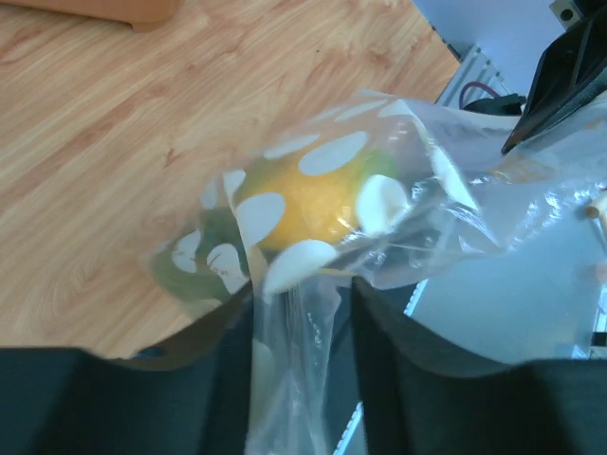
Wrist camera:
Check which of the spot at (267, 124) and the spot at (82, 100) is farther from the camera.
spot at (267, 124)
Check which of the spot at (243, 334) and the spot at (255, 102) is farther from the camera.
spot at (255, 102)
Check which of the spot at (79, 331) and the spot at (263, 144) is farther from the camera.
spot at (263, 144)
